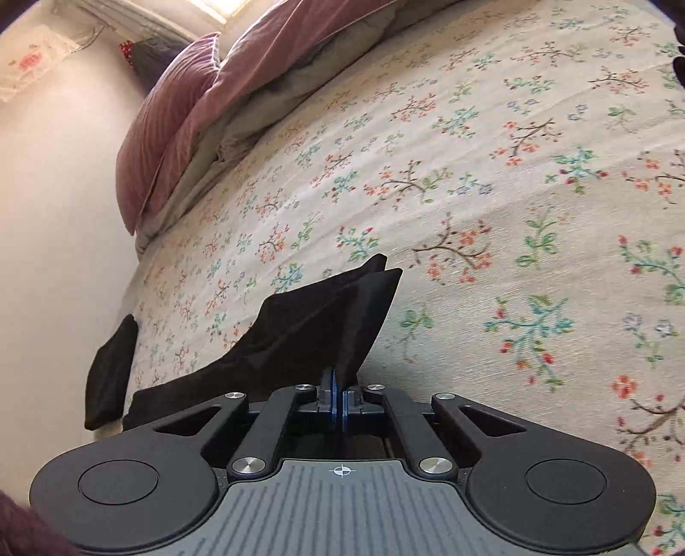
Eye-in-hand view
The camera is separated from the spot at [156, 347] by 49.4 centimeters.
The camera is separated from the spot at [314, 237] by 28.6 centimeters.
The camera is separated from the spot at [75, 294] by 102.9 centimeters.
